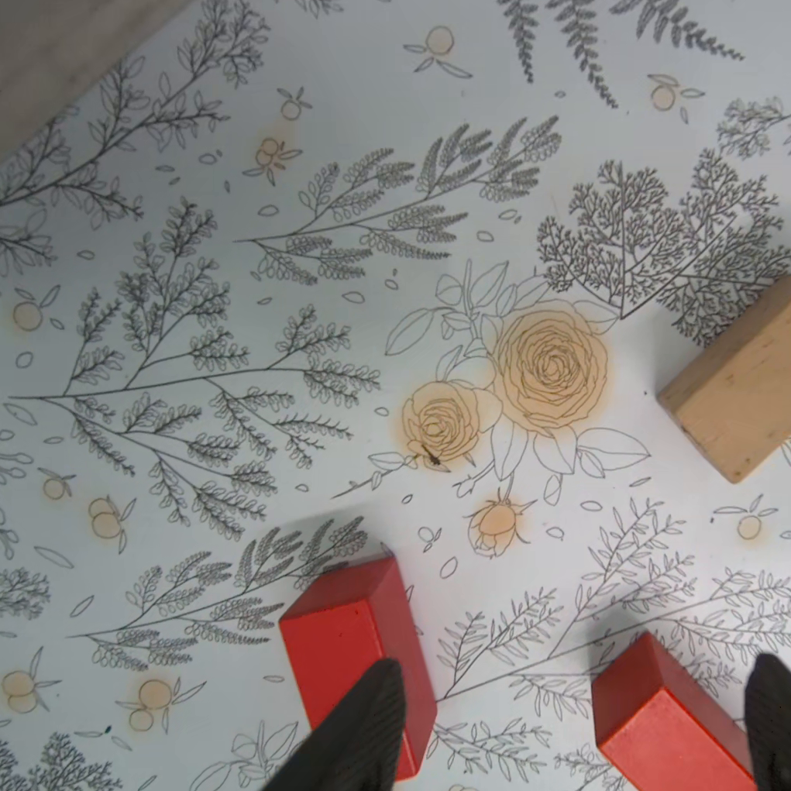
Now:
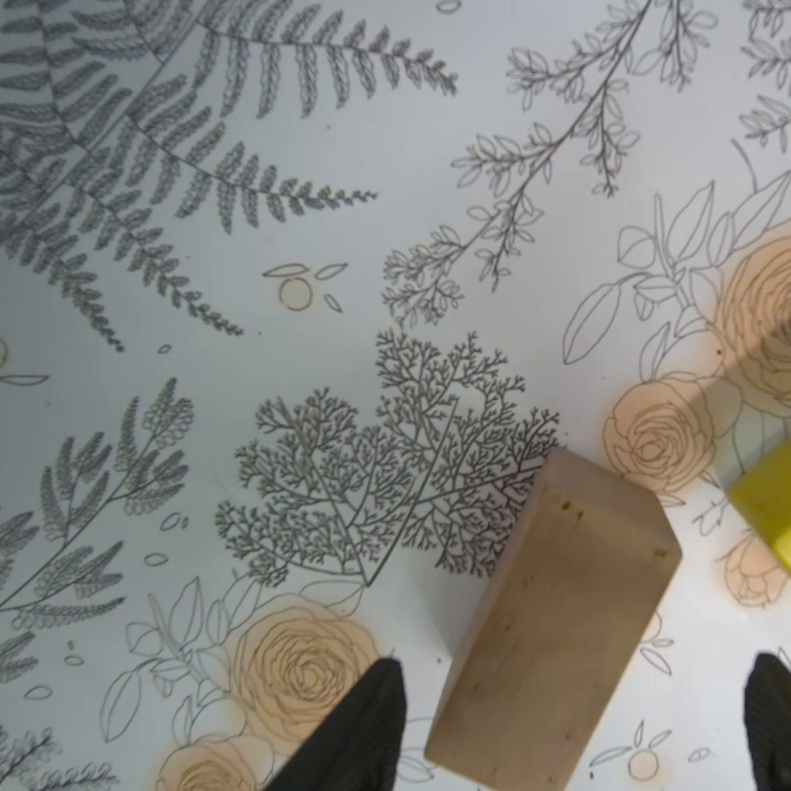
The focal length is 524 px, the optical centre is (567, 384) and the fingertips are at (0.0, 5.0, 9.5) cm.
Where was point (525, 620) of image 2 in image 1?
[769, 348]
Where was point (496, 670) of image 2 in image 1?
[746, 371]
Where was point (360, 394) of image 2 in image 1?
[674, 184]
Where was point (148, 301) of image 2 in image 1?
[564, 57]
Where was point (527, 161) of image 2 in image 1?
out of view
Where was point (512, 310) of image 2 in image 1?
out of view
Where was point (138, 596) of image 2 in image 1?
[460, 257]
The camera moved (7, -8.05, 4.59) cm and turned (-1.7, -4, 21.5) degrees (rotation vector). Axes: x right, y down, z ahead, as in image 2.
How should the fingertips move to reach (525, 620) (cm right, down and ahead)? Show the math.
In image 1: (769, 348)
Lens distortion: small
Corrected for the turn = (769, 348) rotated by (1.7, 4, -21.5) degrees = (781, 250)
Disparity in y = 250 - 620 = -370 px
Pixels from centre = 250 - 384 = -134 px
Depth = (focal length * move down - pixels from centre * move ahead) / disparity = (524 * (-8.05) - (-134) * 4.59) / (-370) = (-4218.2 - (-615.06)) / (-370) = -3603.14 / (-370) = 9.7 cm
Right of the camera ≈ -0.8 cm
Down from the camera ≈ 4.1 cm
Offset = (right, down, depth) - fingertips = (-0.8, 4.1, 9.7) - (0.0, 5.0, 9.5) = (-0.8, -0.9, 0.2) cm
Between the fingers? maybe
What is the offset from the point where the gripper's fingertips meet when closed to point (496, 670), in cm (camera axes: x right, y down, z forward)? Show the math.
In image 1: (746, 371)
Lens distortion: small
Corrected for the turn = (746, 371) rotated by (1.7, 4, -21.5) degrees = (767, 282)
Disparity in y = 282 - 670 = -388 px
Pixels from centre = 282 - 384 = -102 px
Depth = (focal length * move down - pixels from centre * move ahead) / disparity = (524 * (-8.05) - (-102) * 4.59) / (-388) = (-4218.2 - (-468.18)) / (-388) = -3750.02 / (-388) = 9.7 cm
Right of the camera ≈ -1.3 cm
Down from the camera ≈ 4.9 cm
Offset = (right, down, depth) - fingertips = (-1.3, 4.9, 9.7) - (0.0, 5.0, 9.5) = (-1.3, -0.1, 0.2) cm
Between the fingers? yes
